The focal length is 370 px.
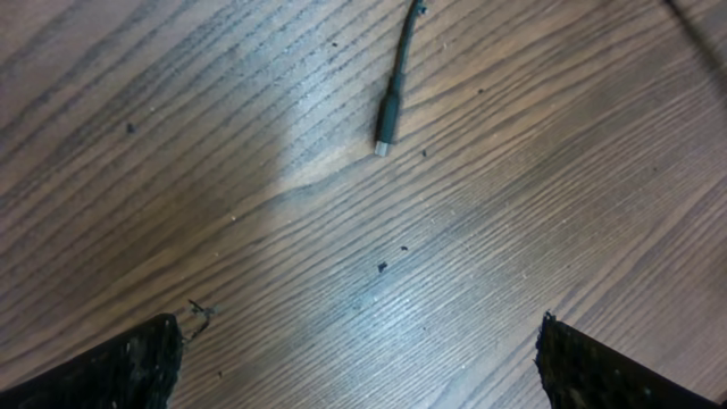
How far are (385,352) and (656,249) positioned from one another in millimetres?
207

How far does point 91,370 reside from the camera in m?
0.065

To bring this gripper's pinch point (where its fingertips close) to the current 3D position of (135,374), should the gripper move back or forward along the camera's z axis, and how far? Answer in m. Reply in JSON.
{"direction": "back", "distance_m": 0.018}

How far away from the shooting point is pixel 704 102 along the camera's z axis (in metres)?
0.243

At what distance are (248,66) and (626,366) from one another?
0.168 meters

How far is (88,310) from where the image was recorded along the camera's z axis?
16.7cm

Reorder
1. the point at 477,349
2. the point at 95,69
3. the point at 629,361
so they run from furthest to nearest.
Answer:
the point at 477,349, the point at 95,69, the point at 629,361

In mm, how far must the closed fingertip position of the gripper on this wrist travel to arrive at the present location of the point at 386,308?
118

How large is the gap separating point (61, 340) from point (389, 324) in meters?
0.159

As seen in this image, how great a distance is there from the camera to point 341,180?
18.7cm

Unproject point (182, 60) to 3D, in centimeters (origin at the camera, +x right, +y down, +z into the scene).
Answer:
(-7.9, -6.2, 15.7)

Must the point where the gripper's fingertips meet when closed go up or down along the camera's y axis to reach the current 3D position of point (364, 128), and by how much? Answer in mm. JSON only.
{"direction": "up", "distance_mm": 72}

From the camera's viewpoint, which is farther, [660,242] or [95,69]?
[660,242]

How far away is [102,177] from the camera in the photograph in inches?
6.23

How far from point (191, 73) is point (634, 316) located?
0.325m

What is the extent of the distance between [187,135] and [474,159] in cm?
14.6

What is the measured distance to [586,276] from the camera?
24.6 centimetres

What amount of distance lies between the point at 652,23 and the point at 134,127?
0.946 ft

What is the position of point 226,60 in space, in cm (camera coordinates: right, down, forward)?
(-6.1, -6.4, 16.2)

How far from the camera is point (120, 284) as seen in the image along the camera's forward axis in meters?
0.169

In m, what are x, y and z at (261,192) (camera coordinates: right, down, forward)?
(-0.050, -0.006, 0.178)

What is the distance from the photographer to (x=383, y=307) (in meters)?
0.209

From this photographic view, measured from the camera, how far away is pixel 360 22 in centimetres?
17.4

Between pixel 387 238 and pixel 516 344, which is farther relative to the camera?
pixel 516 344

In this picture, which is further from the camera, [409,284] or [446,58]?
[409,284]

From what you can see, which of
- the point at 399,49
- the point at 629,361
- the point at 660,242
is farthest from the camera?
the point at 660,242

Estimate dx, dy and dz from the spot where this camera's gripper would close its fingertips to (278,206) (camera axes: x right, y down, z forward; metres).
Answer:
(-0.041, -0.033, 0.086)
